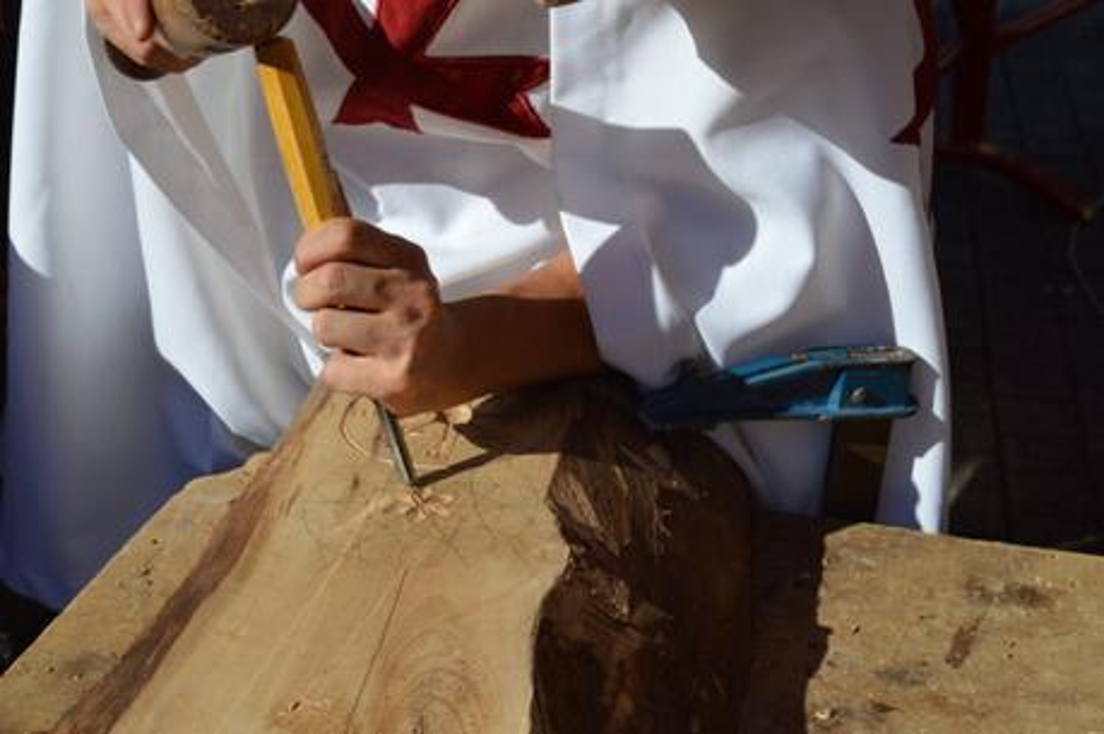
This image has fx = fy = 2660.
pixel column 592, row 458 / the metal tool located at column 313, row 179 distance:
0.8 ft
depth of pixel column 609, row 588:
4.7 ft
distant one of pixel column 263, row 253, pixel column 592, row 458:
pixel column 263, row 253
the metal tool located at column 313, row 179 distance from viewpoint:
4.8 ft
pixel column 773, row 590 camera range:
5.1 ft
